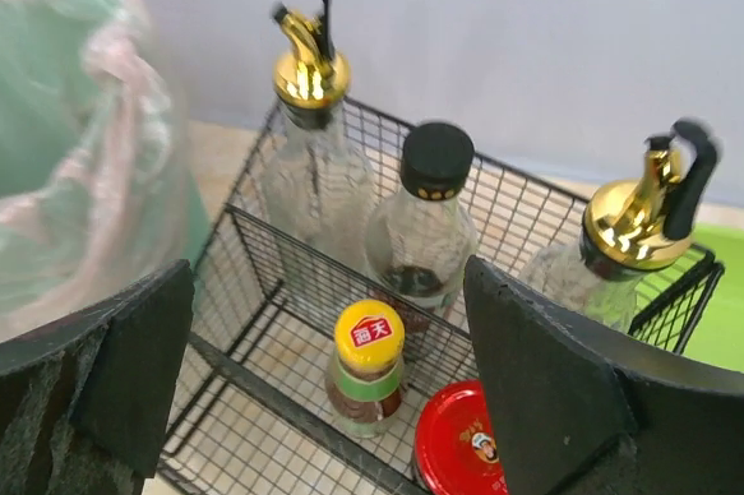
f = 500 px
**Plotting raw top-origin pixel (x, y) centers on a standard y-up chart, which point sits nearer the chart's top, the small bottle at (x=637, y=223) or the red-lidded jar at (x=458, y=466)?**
the red-lidded jar

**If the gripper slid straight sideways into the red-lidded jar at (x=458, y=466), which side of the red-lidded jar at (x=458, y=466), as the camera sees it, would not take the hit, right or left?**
right

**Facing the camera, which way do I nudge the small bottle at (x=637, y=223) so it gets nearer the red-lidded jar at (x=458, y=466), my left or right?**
right

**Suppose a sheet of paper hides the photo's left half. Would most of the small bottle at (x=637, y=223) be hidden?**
no

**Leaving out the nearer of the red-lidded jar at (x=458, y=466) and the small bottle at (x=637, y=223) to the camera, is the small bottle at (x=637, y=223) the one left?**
no

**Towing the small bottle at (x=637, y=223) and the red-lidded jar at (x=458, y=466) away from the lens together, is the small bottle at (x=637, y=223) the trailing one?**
yes

